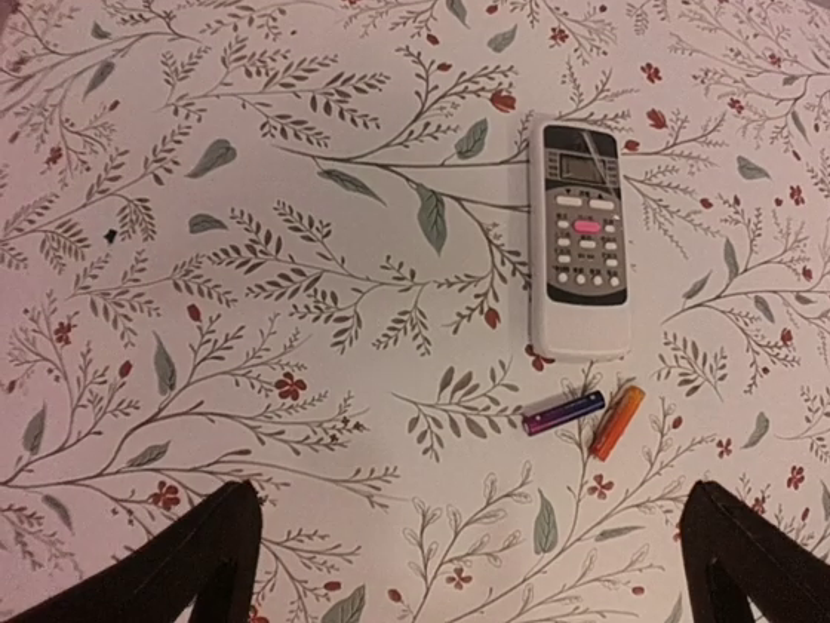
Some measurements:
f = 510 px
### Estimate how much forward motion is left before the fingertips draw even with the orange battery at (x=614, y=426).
Around 125 millimeters forward.

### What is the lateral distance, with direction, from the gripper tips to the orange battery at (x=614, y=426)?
74 millimeters right or so.

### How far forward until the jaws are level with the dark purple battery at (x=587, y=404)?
130 millimeters along the approach axis.

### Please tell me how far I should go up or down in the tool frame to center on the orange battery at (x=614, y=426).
It's 95 millimeters down in the gripper's frame.

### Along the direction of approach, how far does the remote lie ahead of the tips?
The remote is 180 millimeters ahead.

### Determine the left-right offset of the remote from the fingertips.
56 millimeters right, roughly.

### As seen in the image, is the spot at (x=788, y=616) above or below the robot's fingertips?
In the image, the spot at (x=788, y=616) is below the robot's fingertips.

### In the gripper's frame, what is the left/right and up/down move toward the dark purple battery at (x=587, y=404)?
Move 59 millimeters right and 83 millimeters down.

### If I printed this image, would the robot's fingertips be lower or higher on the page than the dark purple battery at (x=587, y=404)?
In the image, the robot's fingertips appear lower than the dark purple battery at (x=587, y=404).

